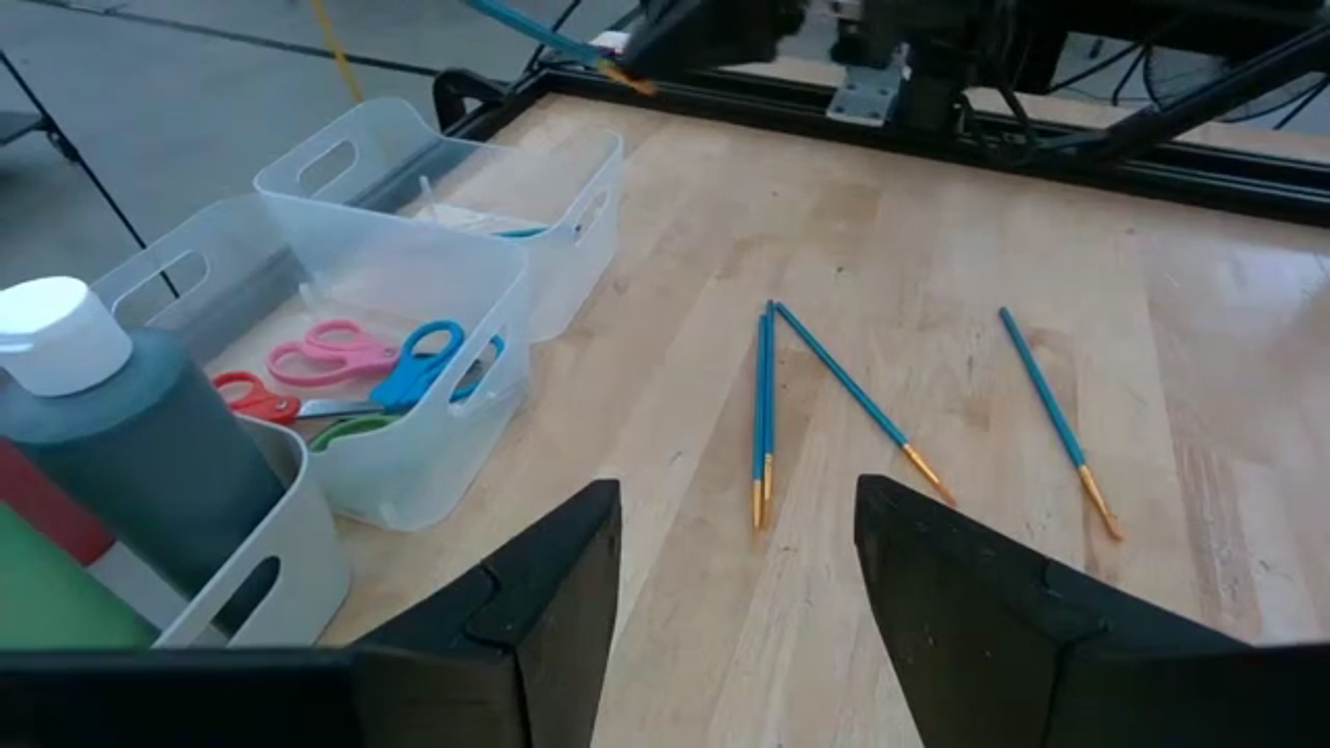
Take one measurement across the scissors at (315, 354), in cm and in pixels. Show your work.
Real size ≈ 6.7 cm
Edge pixels: (266, 364), (383, 342)
Size in pixels = √((383 − 266)² + (364 − 342)²) = 119 px
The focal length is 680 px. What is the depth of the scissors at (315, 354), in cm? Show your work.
Depth = focal length × real size / size in pixels = 680 × 6.7 / 119 = 38.3 cm
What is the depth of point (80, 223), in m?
2.039
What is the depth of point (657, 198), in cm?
53.6
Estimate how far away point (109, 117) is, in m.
2.536
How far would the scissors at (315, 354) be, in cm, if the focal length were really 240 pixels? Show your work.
Depth = focal length × real size / size in pixels = 240 × 6.7 / 119 = 13.5 cm
